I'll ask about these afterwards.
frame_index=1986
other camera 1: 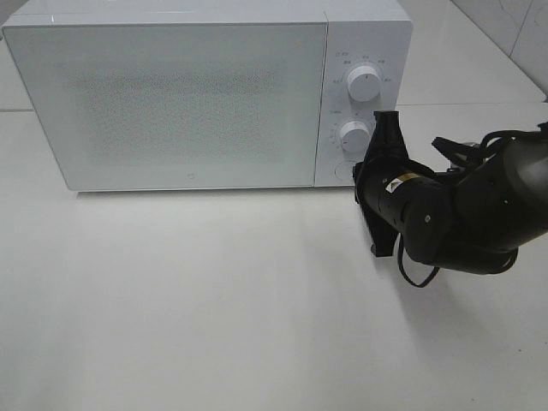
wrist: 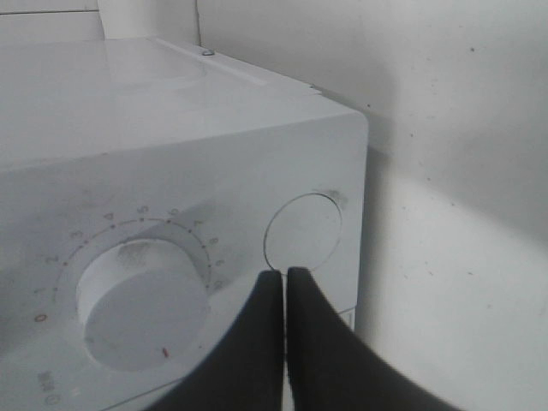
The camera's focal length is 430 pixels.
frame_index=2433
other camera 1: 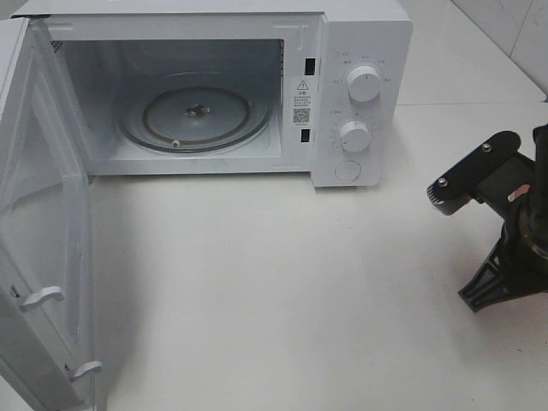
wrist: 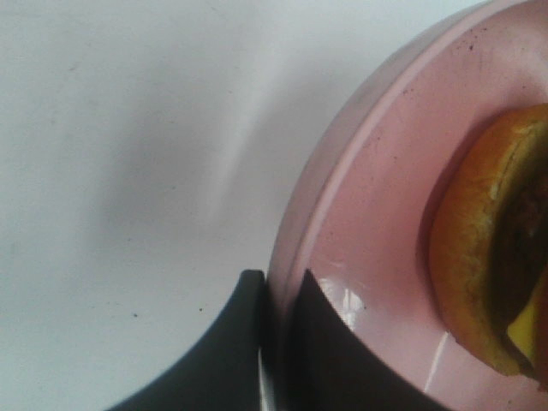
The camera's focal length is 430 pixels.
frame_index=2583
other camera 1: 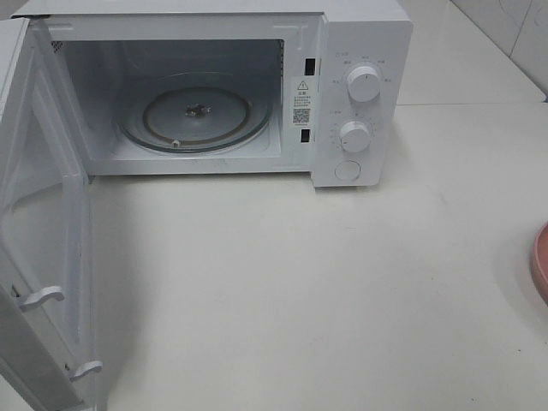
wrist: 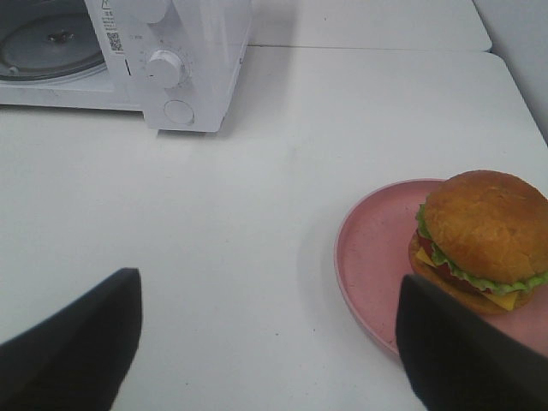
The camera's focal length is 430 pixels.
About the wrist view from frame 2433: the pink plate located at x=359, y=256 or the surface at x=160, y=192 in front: pink plate located at x=359, y=256
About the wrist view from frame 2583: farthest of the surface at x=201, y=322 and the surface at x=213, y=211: surface at x=213, y=211
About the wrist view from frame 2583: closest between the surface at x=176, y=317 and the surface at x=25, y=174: surface at x=176, y=317
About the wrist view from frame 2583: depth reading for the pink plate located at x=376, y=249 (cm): 41.9
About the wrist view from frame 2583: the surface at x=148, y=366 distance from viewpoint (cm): 35.8
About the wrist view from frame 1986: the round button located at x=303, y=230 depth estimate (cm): 16.2
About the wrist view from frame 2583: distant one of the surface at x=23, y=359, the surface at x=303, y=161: surface at x=303, y=161
